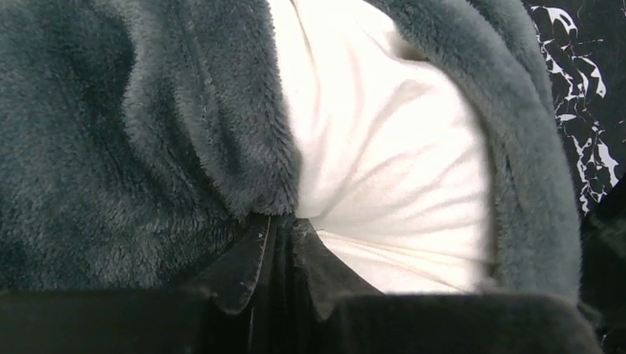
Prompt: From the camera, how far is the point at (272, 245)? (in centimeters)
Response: 10.7 cm

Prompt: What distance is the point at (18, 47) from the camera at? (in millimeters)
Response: 141 mm

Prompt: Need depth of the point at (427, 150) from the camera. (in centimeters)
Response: 14.7 cm

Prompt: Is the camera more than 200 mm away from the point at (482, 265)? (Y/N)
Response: N

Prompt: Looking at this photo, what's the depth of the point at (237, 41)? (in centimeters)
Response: 13.9 cm

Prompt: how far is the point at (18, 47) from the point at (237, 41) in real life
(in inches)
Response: 3.2 in

